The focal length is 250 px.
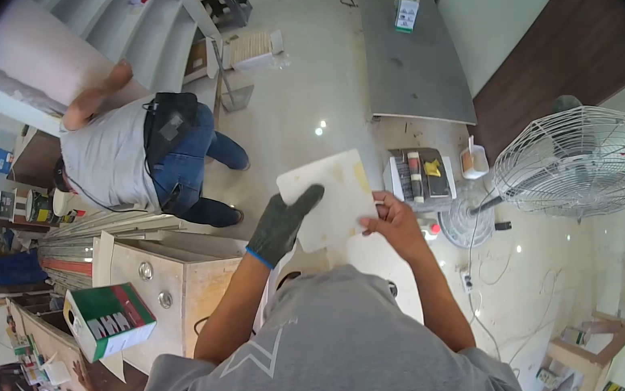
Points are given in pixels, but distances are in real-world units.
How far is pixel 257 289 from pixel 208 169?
1288 mm

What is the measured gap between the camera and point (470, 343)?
308 mm

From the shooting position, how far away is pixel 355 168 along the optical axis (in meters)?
0.386

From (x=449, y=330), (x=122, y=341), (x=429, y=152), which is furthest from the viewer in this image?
(x=429, y=152)

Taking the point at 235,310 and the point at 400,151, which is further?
the point at 400,151

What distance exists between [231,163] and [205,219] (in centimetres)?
37.1

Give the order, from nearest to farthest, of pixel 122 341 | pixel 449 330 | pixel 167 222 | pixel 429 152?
1. pixel 449 330
2. pixel 122 341
3. pixel 429 152
4. pixel 167 222

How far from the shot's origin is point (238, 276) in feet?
1.116

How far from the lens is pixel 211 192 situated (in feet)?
4.899

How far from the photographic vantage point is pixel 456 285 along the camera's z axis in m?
1.196

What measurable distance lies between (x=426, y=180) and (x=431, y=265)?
81.8 centimetres

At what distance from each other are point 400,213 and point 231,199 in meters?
1.261

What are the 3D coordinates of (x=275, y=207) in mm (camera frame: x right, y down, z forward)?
(-55, 17, 365)

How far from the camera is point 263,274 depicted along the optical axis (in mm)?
356

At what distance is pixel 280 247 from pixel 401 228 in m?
0.189

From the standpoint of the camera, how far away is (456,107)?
905 mm

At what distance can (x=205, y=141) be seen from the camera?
71.2 cm

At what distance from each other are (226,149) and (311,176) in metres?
1.078

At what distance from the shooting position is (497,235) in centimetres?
118.3

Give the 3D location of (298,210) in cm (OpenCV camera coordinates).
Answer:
(-2.0, 2.1, 35.5)

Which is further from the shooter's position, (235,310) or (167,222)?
(167,222)

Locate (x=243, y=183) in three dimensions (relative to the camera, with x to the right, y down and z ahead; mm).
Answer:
(-420, -76, 1475)

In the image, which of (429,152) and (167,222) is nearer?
(429,152)
